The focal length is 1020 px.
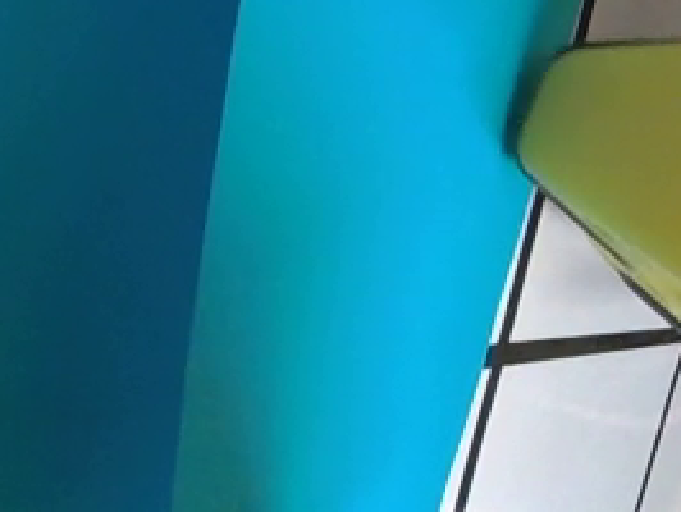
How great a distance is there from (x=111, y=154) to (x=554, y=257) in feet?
0.348

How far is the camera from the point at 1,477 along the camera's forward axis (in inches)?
3.29

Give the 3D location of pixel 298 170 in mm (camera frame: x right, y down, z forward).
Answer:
(-4, -8, 97)

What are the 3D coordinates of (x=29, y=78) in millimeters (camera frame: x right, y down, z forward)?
(-24, -14, 78)

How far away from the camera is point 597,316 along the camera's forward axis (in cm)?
19.7

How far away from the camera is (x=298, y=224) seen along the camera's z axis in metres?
0.099

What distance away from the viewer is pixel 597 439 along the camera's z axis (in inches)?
8.52

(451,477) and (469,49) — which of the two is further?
(451,477)

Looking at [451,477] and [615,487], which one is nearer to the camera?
[451,477]

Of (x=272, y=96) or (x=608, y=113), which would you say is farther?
(x=608, y=113)

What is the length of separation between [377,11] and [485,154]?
0.036 m

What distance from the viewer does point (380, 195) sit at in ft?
0.363

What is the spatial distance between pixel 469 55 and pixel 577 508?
0.128 metres

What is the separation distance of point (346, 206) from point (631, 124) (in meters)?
0.038

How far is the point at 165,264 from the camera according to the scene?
87mm

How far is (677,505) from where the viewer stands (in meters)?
0.284

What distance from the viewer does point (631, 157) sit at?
12.1 centimetres

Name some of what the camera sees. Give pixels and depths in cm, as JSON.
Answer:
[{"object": "sheet", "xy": [288, 213], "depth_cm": 9.7}]
